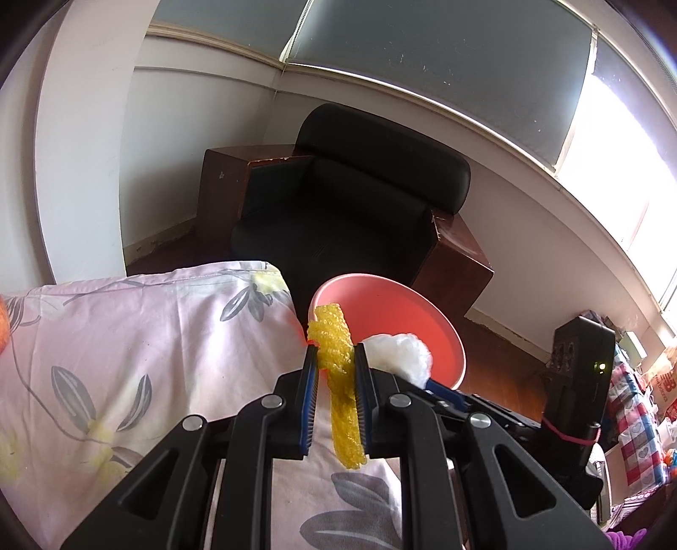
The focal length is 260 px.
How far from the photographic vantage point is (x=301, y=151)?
3.333 ft

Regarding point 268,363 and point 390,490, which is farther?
point 268,363

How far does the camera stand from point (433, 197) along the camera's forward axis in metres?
1.01

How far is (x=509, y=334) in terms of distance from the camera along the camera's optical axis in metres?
1.40

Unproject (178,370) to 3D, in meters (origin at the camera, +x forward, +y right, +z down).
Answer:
(0.213, -0.155, 0.082)

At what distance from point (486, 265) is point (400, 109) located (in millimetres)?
902

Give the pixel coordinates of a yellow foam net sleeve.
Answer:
[339, 372]

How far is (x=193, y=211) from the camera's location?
3.857 ft

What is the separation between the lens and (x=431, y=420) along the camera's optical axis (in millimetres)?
67

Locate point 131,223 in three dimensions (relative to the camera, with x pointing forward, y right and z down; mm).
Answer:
(823, -866, -269)

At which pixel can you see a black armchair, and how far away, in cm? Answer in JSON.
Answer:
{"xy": [351, 203], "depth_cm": 104.5}

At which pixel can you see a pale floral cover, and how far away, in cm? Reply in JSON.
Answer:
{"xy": [140, 339], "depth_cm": 21.7}

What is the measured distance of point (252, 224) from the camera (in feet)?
2.50

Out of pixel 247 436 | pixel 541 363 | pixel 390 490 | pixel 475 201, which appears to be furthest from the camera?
pixel 541 363

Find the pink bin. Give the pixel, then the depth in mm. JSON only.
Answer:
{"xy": [406, 313], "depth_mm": 422}

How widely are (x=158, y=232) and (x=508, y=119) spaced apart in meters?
1.76

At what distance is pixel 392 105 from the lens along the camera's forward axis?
1.01 metres

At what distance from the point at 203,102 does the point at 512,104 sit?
56.06 inches

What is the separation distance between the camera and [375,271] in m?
0.78

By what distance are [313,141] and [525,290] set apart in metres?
1.40

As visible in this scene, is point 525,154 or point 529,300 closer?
point 525,154
